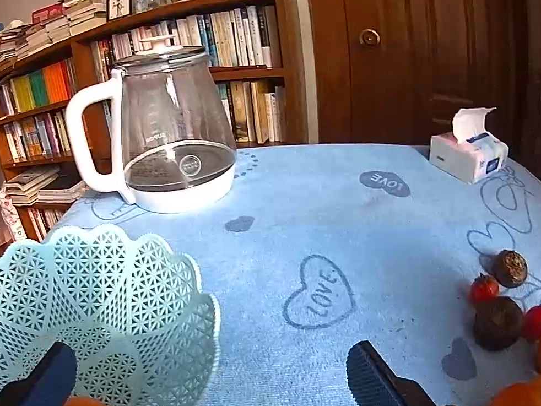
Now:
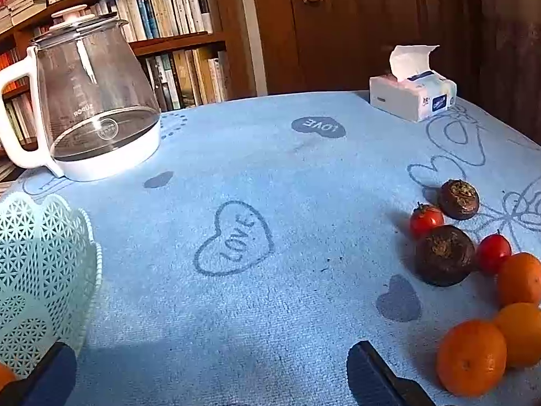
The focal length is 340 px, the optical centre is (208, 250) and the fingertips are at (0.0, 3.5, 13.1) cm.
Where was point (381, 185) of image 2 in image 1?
[445, 250]
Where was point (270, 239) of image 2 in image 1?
[352, 297]
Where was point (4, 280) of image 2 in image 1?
[84, 309]
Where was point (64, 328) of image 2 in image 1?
[160, 368]
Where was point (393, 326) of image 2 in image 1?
[454, 384]
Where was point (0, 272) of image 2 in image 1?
[80, 301]
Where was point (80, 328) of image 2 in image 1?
[197, 380]
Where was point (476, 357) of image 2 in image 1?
out of view
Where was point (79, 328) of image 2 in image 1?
[194, 379]
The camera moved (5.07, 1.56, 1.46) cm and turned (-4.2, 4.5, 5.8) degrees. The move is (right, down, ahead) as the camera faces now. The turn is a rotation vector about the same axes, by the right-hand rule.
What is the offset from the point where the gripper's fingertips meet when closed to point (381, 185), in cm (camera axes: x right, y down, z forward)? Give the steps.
Match in image 1: (445, 250)
Lens distortion: too large to triangulate
Depth by eye ~ 27.4 cm
Right of the camera ~ 15.6 cm
Down from the camera ~ -5.8 cm
Offset = (right, down, depth) - fingertips = (15.6, -5.8, 27.4) - (0.0, 3.5, 13.1) = (15.6, -9.3, 14.3) cm
Between the fingers? no
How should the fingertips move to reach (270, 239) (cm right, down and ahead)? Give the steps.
Match in image 1: (352, 297)
Lens distortion: too large to triangulate
Depth by eye ~ 24.6 cm
Right of the camera = (x - centre x) * depth / focal length = (270 - 208) * 24.6 / 340 = 4.5 cm
Down from the camera = (y - centre y) * depth / focal length = (239 - 250) * 24.6 / 340 = -0.8 cm
Offset = (right, down, depth) - fingertips = (4.5, -0.8, 24.6) - (0.0, 3.5, 13.1) = (4.5, -4.3, 11.5) cm
Between the fingers? no
